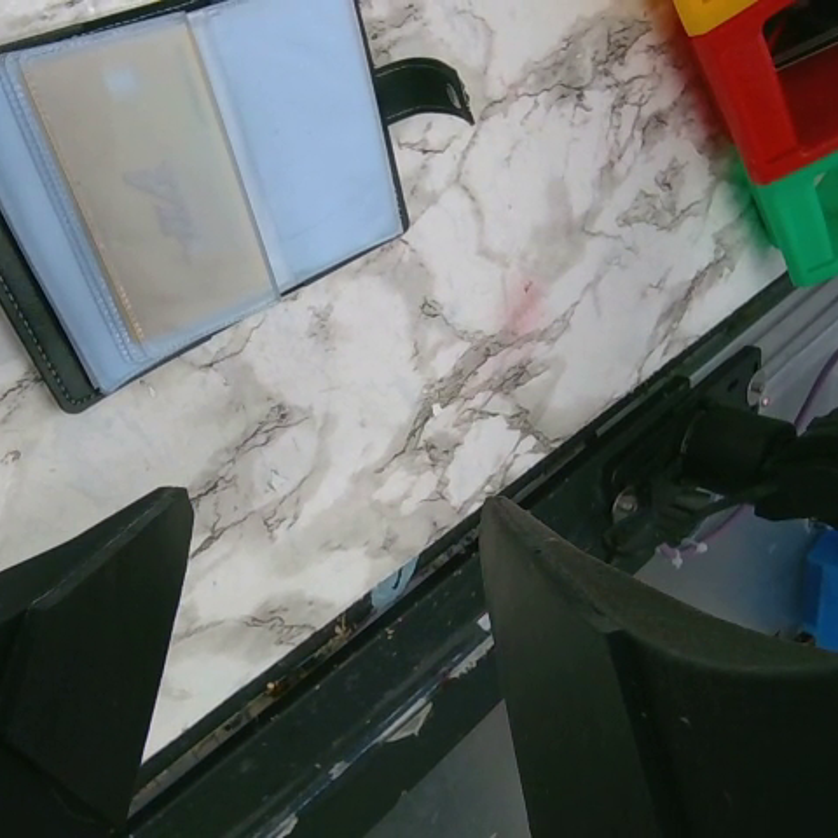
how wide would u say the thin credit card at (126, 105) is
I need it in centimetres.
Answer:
5
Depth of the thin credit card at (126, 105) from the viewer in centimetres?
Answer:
20
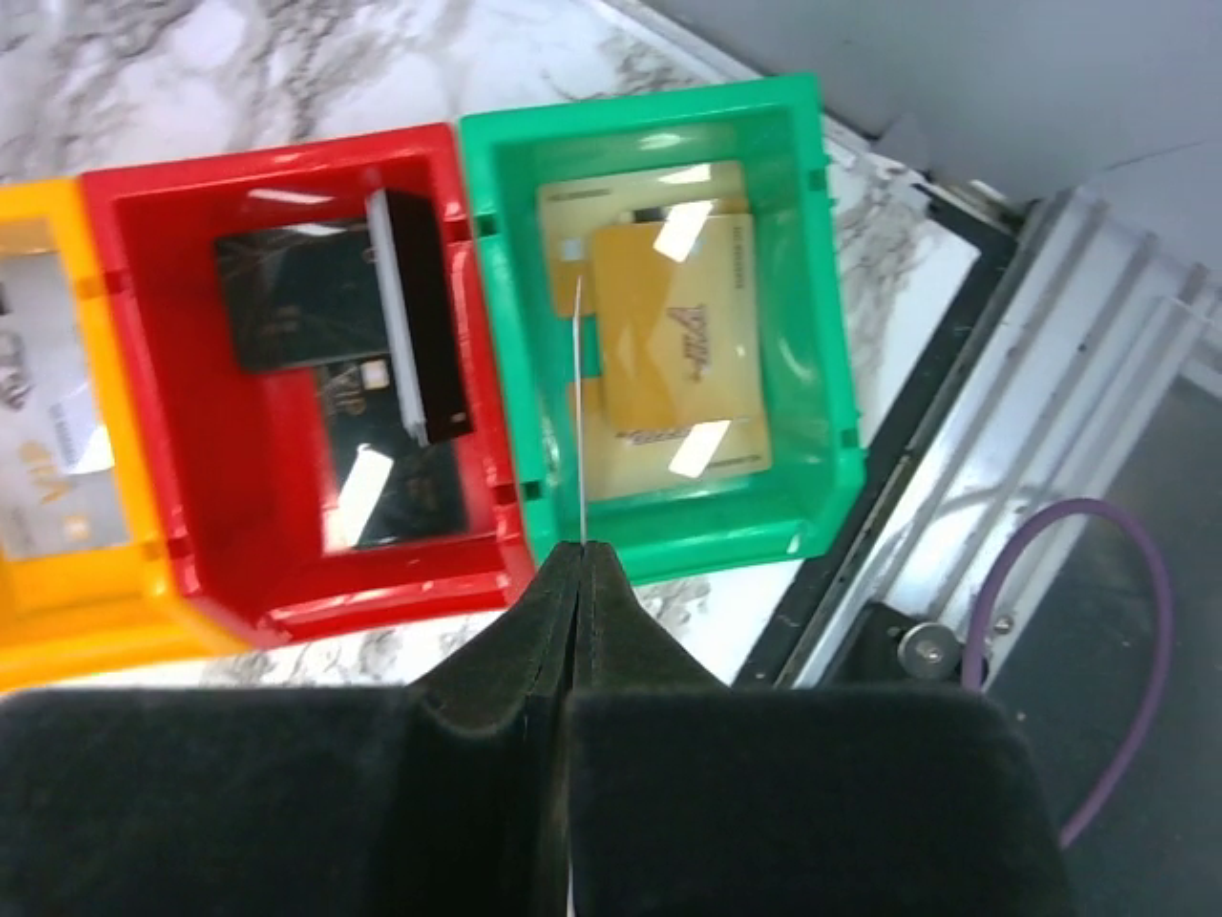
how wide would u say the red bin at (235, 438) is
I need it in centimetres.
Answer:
12
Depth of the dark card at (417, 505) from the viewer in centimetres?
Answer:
33
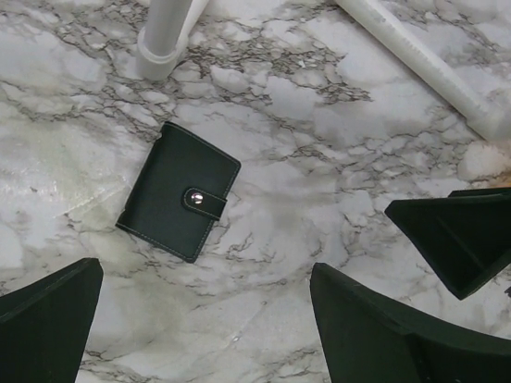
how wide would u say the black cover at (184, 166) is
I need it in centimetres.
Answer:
8
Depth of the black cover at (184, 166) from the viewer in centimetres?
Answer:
32
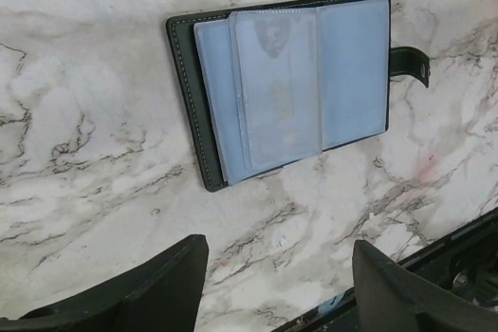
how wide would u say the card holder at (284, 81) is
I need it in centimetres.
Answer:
10
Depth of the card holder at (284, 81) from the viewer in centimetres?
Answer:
23
